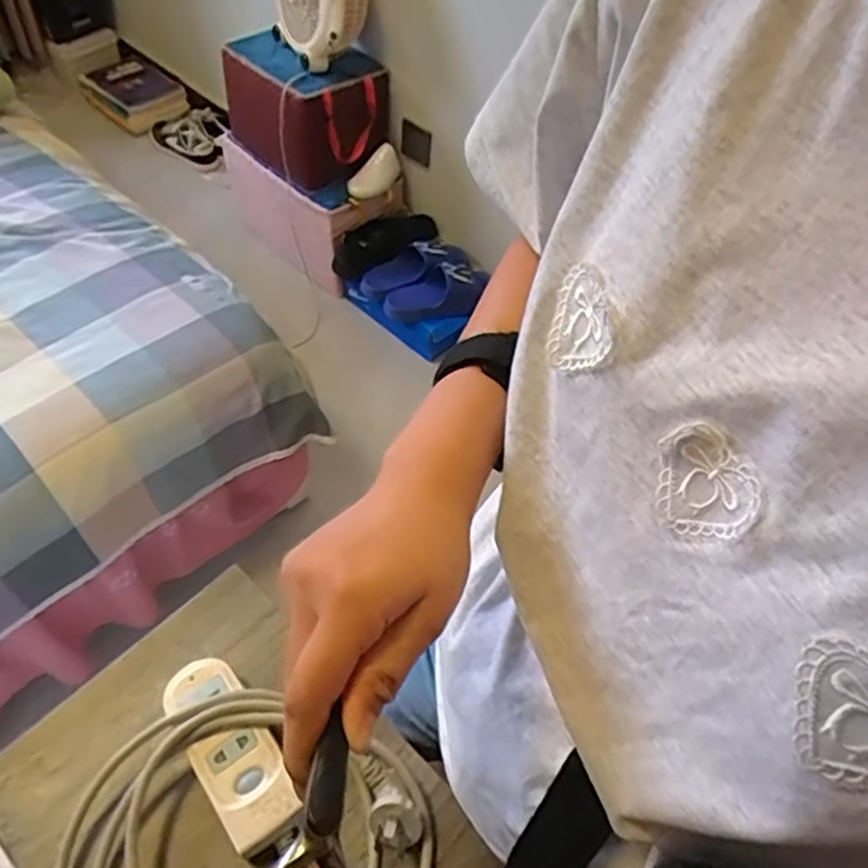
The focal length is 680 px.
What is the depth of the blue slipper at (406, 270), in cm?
154.3
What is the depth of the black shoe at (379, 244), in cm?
156.4
